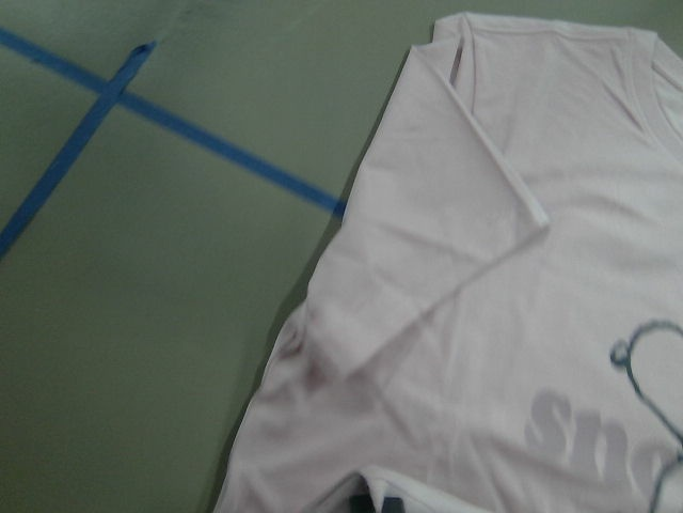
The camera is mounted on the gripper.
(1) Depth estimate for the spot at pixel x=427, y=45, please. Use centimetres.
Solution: 34.1cm
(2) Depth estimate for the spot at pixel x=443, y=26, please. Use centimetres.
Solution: 34.7cm
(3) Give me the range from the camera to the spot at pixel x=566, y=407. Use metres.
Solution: 0.292m
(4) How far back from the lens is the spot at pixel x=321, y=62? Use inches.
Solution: 12.8in
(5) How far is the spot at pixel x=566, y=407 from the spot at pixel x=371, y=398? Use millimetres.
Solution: 117mm
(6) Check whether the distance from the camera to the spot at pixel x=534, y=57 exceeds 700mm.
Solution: no
